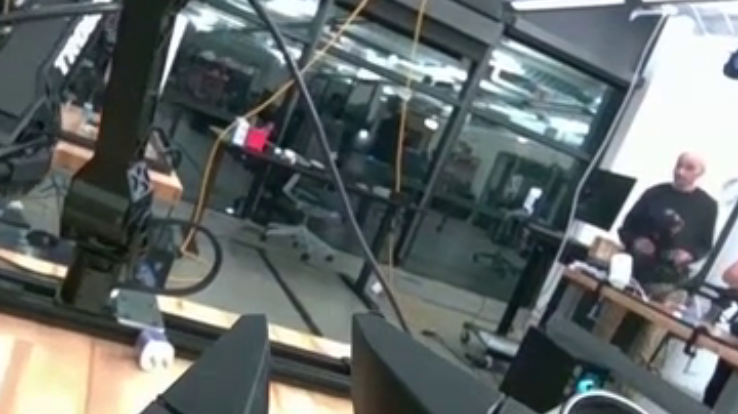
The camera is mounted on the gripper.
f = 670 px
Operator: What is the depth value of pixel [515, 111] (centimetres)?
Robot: 503.9 cm
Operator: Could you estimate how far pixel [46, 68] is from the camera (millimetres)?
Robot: 398 mm
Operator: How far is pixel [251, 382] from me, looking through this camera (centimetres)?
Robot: 7.8 cm
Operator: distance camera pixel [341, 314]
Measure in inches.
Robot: 148.9 in
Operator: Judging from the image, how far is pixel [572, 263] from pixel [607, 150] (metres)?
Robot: 1.648 m
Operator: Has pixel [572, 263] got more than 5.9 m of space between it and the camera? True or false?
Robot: false
